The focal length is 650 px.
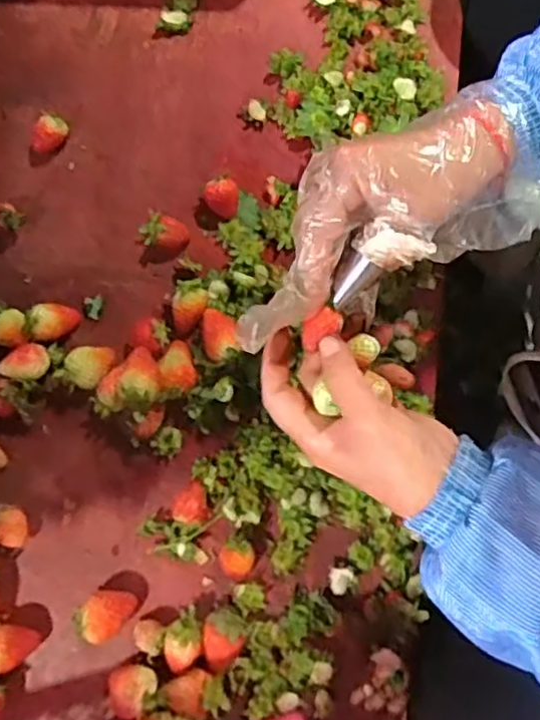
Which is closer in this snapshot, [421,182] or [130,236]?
[421,182]

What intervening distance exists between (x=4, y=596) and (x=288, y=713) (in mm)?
193

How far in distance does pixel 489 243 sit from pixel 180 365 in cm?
21.9

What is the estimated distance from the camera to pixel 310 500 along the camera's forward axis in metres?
0.449

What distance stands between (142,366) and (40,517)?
0.126m

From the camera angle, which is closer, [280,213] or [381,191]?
[381,191]

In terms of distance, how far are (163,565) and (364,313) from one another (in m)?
0.217

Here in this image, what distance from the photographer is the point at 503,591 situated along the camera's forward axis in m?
0.313

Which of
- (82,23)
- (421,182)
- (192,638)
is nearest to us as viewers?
(421,182)

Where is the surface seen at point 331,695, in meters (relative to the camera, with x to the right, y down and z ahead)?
(0.041, 0.202, 0.446)

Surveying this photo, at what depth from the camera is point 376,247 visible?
32.8 cm

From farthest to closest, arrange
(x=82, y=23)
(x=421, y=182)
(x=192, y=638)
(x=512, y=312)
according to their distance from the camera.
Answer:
(x=512, y=312) → (x=82, y=23) → (x=192, y=638) → (x=421, y=182)

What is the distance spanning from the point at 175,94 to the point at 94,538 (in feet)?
1.043

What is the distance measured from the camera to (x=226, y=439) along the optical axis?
1.512 ft

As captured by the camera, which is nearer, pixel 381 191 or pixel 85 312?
pixel 381 191

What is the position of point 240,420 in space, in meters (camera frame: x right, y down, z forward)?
(-0.018, 0.037, 0.454)

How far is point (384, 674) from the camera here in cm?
44.0

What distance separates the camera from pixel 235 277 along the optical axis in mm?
456

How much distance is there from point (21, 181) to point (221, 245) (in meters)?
0.157

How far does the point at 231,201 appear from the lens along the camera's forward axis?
45.7 cm

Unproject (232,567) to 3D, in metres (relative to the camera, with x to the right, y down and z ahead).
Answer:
(-0.021, 0.126, 0.447)

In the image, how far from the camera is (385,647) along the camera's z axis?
43.9 centimetres

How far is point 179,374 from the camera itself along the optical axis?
1.470 feet
